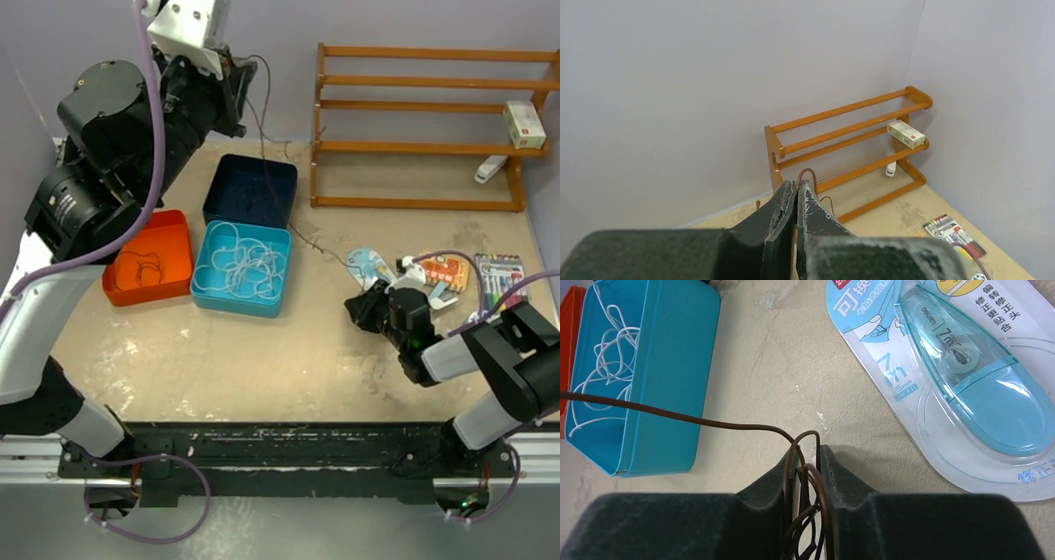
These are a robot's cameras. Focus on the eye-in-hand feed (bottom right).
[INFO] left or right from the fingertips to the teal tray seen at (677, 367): Left.
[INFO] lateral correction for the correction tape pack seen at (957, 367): Right.
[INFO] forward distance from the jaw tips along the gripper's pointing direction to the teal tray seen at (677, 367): 89 millimetres.
